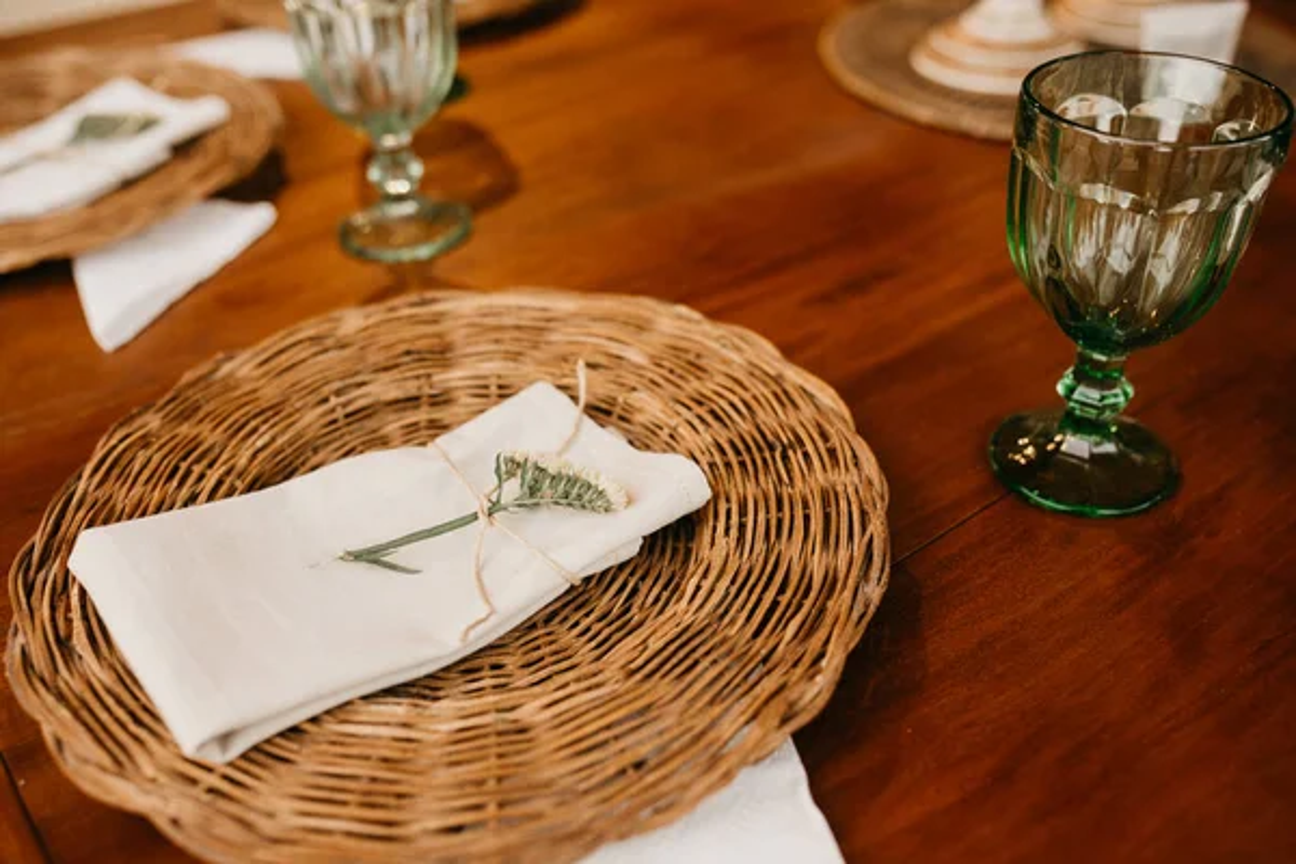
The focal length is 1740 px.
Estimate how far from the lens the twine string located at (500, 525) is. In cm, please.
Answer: 59.4 cm
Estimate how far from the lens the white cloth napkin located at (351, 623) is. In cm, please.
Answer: 55.9 cm
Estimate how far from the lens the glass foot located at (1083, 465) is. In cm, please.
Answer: 64.7 cm
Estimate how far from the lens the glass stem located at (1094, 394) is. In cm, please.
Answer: 64.5 cm
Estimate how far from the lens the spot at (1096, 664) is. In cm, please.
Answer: 57.4 cm
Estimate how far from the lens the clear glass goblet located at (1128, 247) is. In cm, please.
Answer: 60.1 cm
